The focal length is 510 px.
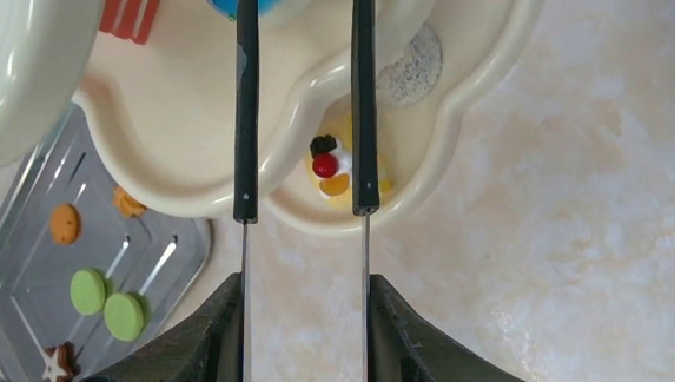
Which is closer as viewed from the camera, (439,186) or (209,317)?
(209,317)

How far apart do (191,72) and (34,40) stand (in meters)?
0.131

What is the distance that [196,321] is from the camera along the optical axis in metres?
0.104

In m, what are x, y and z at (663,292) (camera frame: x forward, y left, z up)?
(0.262, -0.168, -0.053)

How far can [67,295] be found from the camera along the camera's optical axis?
0.514 meters

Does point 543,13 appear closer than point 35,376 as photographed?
Yes

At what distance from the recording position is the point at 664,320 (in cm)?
26.1

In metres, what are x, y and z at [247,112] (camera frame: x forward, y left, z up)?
(0.130, 0.023, 0.020)

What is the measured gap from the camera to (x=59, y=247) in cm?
52.1

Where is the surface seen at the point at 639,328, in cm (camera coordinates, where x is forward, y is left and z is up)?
(26.7, -15.8, -7.2)

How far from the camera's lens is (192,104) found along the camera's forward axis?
24.9cm

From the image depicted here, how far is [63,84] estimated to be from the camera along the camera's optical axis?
0.428ft

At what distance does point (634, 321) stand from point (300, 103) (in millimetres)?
209

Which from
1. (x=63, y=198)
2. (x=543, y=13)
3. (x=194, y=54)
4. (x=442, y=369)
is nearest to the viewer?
(x=442, y=369)

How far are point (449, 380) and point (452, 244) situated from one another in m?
0.246

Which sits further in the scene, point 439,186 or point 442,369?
point 439,186

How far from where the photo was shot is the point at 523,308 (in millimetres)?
295

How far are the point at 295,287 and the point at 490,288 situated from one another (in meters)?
0.142

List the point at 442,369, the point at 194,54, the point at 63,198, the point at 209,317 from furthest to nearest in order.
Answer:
the point at 63,198 → the point at 194,54 → the point at 209,317 → the point at 442,369

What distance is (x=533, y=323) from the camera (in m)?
0.292

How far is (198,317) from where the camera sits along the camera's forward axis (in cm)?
10.6

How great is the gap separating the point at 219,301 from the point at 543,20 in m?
0.260
